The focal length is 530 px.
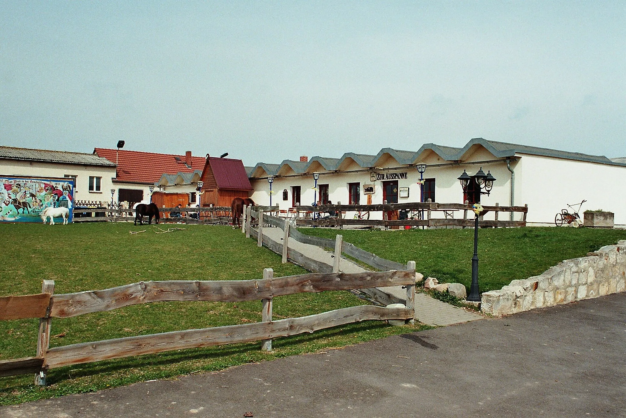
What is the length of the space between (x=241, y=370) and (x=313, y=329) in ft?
5.26

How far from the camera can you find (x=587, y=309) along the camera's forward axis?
10961 millimetres

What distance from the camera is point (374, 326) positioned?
878 cm

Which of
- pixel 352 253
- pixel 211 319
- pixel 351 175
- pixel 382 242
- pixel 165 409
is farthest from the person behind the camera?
pixel 351 175

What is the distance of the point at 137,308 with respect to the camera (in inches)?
350

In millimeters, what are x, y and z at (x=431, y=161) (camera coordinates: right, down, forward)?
(6007, -2432, 26750)

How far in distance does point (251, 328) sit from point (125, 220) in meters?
28.9

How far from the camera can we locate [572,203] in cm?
2416

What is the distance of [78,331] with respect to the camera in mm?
7535

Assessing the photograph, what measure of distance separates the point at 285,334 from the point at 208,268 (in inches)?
235

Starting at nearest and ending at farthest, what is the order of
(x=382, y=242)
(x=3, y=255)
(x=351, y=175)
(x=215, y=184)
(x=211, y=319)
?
(x=211, y=319)
(x=3, y=255)
(x=382, y=242)
(x=351, y=175)
(x=215, y=184)

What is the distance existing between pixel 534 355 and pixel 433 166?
19.6 m

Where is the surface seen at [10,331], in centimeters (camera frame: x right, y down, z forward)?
(-427, 173, 742)

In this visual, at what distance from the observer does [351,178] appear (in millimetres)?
31109

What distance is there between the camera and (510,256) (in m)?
14.0

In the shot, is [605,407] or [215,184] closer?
[605,407]

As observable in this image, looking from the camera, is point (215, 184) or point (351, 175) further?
point (215, 184)

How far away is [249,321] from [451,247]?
8676 mm

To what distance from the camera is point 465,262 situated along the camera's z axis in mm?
13398

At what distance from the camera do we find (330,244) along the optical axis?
11445mm

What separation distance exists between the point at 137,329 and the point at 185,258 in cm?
641

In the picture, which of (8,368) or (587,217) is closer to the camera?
(8,368)

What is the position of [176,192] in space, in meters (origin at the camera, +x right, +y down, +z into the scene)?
(-11.39, -1.34, 44.00)
